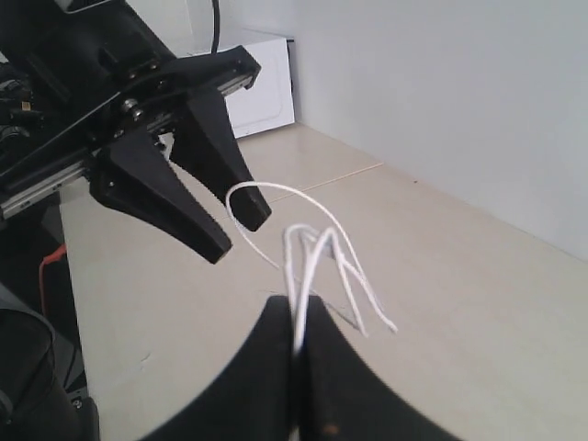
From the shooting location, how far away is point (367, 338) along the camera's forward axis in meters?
0.606

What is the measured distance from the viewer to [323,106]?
122.8 cm

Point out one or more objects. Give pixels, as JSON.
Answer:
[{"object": "cable", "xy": [309, 257]}, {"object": "white box", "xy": [262, 78]}]

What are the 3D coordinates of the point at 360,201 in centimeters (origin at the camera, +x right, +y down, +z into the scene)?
(13.9, -0.2, 92.7)

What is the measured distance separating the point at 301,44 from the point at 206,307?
816 mm

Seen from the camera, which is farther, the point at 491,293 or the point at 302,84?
the point at 302,84

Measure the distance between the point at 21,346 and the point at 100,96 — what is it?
0.306 metres

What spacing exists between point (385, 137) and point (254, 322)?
56.7 centimetres

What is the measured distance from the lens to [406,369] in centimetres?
55.6

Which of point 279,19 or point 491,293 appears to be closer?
point 491,293

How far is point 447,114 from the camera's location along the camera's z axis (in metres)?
0.847

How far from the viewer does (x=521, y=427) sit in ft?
1.572

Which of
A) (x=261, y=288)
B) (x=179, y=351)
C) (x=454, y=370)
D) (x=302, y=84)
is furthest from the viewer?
(x=302, y=84)

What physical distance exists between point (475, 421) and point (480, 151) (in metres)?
0.476

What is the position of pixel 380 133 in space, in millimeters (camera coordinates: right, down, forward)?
(203, -159, 1045)

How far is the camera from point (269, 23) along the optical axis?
4.454 feet

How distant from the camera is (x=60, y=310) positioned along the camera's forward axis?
0.960 meters

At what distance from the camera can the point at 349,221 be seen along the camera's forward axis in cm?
86.2
